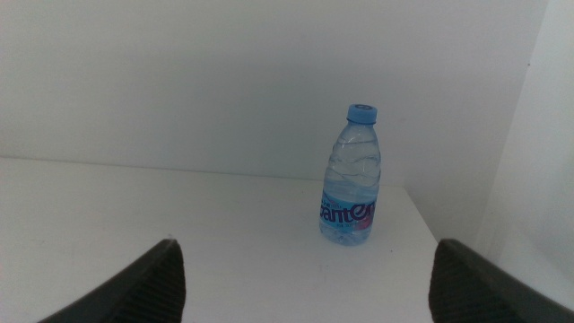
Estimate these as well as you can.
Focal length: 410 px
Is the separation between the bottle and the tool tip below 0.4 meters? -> Yep
